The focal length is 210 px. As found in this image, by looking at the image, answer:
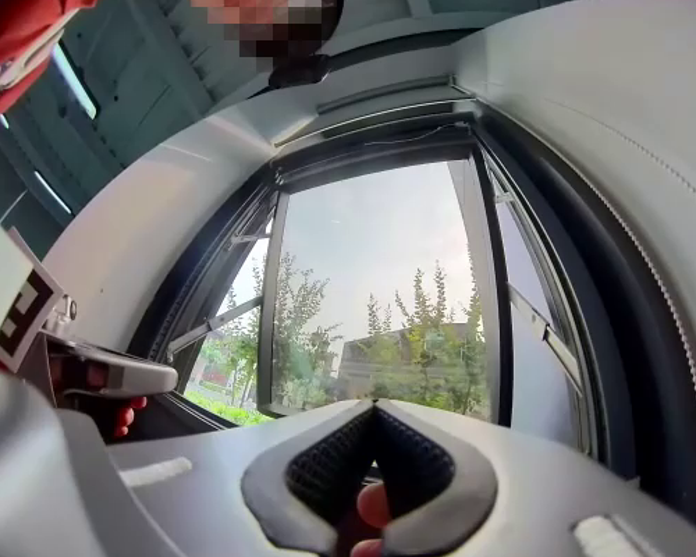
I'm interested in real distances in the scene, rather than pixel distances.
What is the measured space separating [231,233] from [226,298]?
182mm

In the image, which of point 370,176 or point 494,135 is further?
point 370,176

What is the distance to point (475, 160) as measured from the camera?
0.48 metres

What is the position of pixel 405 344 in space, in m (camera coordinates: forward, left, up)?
(0.489, -0.140, -0.162)

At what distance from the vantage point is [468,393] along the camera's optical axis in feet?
1.31

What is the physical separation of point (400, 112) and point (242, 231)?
618 mm

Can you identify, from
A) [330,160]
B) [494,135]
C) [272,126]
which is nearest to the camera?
[494,135]

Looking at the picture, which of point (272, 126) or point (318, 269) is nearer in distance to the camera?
point (318, 269)

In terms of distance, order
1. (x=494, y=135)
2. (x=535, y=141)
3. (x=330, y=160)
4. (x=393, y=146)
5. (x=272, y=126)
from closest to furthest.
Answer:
(x=535, y=141) < (x=494, y=135) < (x=393, y=146) < (x=330, y=160) < (x=272, y=126)

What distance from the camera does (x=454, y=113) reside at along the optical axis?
1.590ft

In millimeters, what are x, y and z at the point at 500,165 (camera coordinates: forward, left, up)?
(306, -269, 215)

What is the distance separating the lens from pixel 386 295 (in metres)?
0.54

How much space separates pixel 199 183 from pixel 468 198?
2.383 ft

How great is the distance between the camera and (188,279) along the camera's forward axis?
1.448 feet

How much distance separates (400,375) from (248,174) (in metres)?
0.77

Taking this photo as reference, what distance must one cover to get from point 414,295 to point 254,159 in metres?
0.70

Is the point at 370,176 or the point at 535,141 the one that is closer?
the point at 535,141

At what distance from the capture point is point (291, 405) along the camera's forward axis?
57.5cm

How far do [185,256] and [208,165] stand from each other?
269 mm

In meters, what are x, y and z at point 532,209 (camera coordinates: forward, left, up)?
(0.213, -0.237, 0.097)

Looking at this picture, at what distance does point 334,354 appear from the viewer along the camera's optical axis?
1.822 ft

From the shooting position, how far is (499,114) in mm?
369

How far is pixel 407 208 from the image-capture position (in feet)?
1.90
